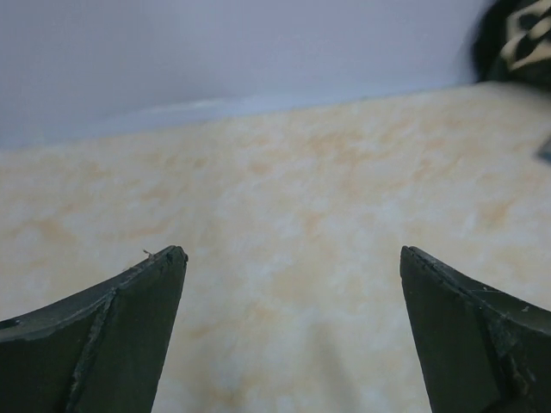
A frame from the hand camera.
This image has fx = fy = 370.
Could you work out the distance between the surface at (427,163) and the surface at (207,22)? -> Approx. 0.328 meters.
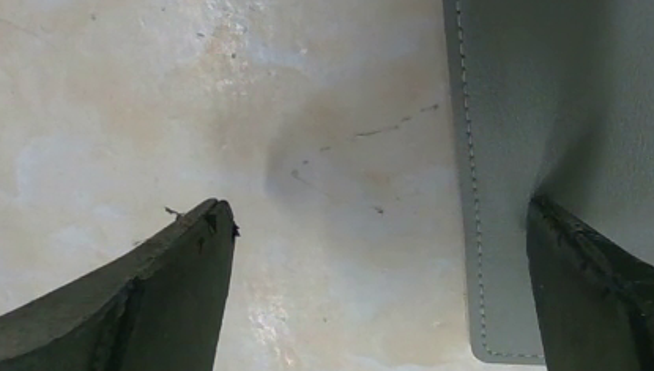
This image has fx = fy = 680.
Could you work out the distance between the surface at (251,2) and the surface at (613,44)? -> Approx. 0.075 meters.
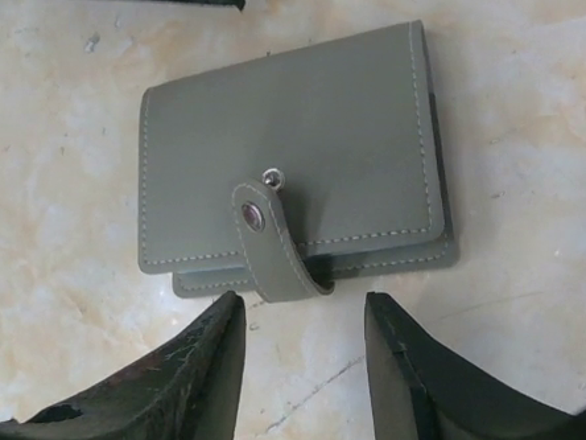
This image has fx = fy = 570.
Could you work out the distance between the surface at (45,66) and the surface at (94,25)? -> Approx. 0.029 meters.
